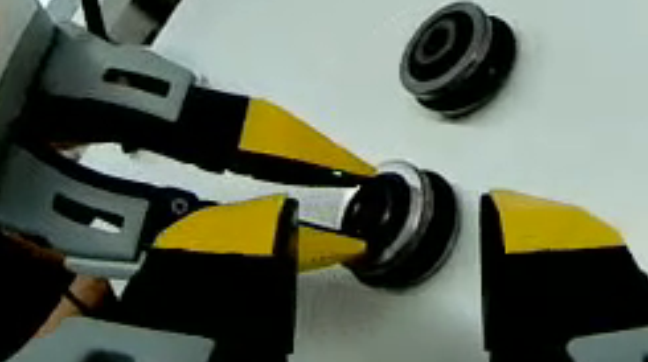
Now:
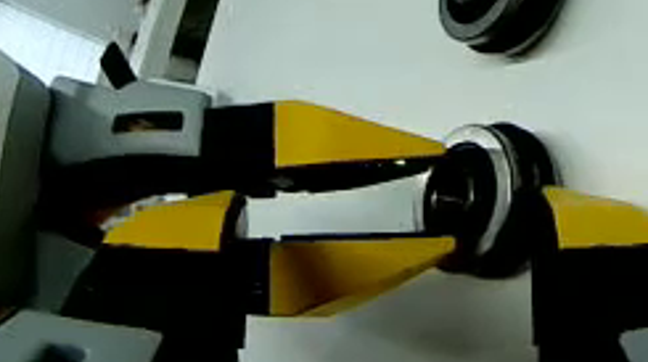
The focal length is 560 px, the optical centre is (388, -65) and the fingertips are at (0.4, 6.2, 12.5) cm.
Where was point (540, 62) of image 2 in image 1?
[470, 127]
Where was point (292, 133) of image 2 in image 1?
[258, 126]
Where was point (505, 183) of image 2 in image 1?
[415, 214]
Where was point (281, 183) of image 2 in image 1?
[233, 164]
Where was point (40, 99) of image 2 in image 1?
[46, 32]
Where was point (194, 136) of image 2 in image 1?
[175, 105]
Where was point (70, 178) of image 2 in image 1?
[52, 106]
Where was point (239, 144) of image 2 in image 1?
[212, 122]
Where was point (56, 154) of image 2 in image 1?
[47, 83]
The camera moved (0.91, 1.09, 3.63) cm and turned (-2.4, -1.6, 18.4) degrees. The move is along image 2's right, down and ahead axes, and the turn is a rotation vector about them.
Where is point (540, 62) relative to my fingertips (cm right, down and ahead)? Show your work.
Same point in image 1: (470, 127)
Lens distortion: small
Without the rotation = (470, 127) rotated by (2.4, 1.6, -18.4) degrees = (537, 65)
Disparity in x = 537 - 540 = -3 px, too small to triangulate
Depth: about 15.9 cm
Right of the camera: about 4.5 cm
Down from the camera: about 3.8 cm
From the fingertips = (right, down, depth) - fingertips = (4.5, 3.8, 15.9) - (0.4, 6.2, 12.5) = (4.1, -2.4, 3.4) cm
Between the fingers? no
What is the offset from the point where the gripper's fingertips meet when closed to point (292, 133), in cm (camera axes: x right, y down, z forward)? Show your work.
Same point in image 1: (258, 126)
Lens distortion: significant, but it mostly cancels in the depth
Without the rotation = (258, 126) rotated by (2.4, 1.6, -18.4) degrees = (338, 128)
Disparity in x = 338 - 292 = 46 px
Pixels from centre = 338 - 388 = -50 px
Depth = (focal length * move right - pixels from centre * move ahead) / disparity = (560 * 0.91 - (-50) * 3.63) / 46 = (509.6 - (-181.5)) / 46 = 691.1 / 46 = 15.0 cm
Right of the camera: about -2.7 cm
Down from the camera: about 5.6 cm
From the fingertips = (right, down, depth) - fingertips = (-2.7, 5.6, 15.0) - (0.4, 6.2, 12.5) = (-3.1, -0.6, 2.5) cm
Between the fingers? no
